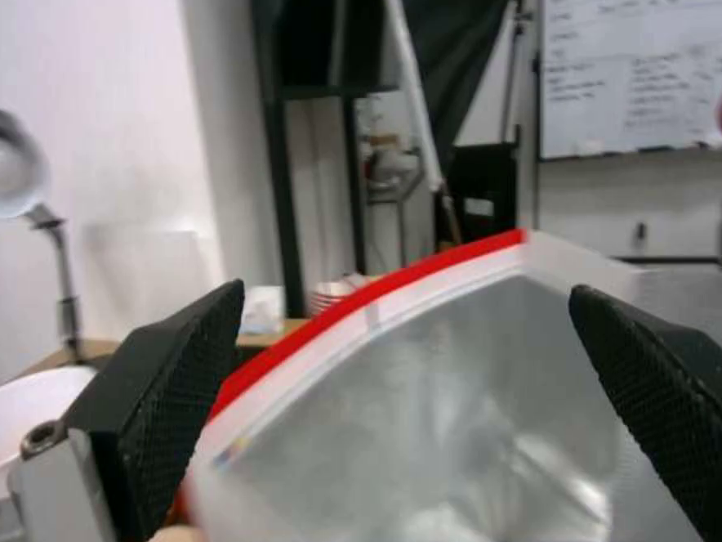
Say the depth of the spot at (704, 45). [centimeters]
around 184.3 centimeters

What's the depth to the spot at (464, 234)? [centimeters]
around 260.0 centimeters

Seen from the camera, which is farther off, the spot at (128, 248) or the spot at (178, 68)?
the spot at (128, 248)

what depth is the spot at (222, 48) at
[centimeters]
around 81.4 centimeters

